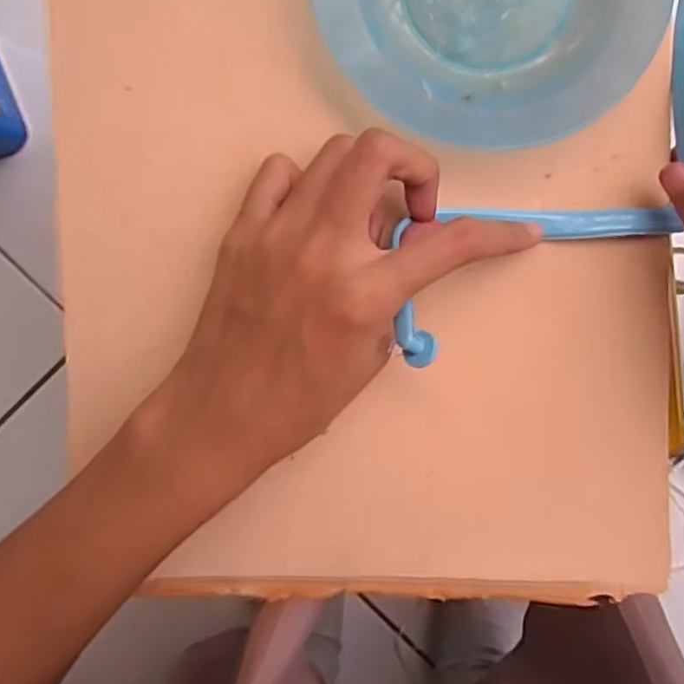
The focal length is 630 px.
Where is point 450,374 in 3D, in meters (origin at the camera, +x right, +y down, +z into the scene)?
(0.045, 0.012, 0.258)

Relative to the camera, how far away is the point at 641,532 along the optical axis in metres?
0.26

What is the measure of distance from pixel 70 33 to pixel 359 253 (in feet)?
0.47

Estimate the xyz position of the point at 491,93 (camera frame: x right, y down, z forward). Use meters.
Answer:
(0.057, -0.094, 0.223)

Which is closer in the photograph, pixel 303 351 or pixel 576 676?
pixel 303 351

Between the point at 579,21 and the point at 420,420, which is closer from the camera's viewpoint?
the point at 579,21

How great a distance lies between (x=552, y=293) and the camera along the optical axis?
0.810 ft

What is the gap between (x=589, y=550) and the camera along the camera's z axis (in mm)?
261

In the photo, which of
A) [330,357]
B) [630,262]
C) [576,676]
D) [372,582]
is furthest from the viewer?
[576,676]

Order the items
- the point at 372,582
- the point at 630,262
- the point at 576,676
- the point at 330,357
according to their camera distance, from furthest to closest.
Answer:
1. the point at 576,676
2. the point at 372,582
3. the point at 630,262
4. the point at 330,357

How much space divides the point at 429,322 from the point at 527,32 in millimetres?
121

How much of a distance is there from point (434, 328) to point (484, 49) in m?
0.11

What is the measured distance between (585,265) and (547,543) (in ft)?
0.37

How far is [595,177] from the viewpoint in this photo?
0.23m

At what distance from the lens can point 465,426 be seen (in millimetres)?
262

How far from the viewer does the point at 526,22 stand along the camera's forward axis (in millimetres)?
222

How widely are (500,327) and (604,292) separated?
4.4cm

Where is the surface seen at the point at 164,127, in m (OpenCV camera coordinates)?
(-0.068, -0.084, 0.245)

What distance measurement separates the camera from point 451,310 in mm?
251

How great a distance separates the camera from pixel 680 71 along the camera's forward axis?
8.57 inches

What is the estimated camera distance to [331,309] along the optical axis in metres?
0.21

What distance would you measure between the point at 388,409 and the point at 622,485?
0.10 m

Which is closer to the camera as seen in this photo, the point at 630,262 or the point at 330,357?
the point at 330,357
